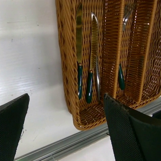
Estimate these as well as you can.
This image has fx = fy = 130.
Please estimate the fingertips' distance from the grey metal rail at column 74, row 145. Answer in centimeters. 30.2 centimetres
